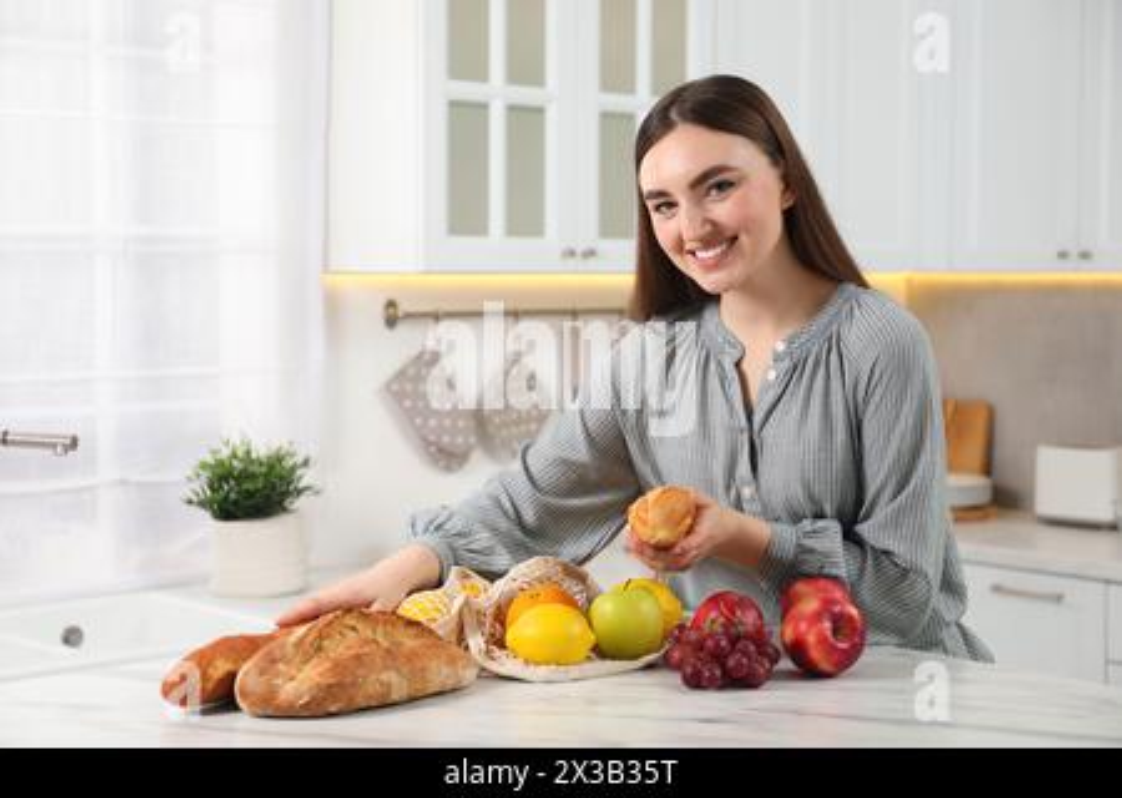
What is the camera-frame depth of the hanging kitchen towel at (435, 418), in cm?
381.8
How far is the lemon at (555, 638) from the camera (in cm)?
181.4
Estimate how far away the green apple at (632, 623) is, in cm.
185.8
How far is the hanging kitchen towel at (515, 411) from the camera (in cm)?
392.8
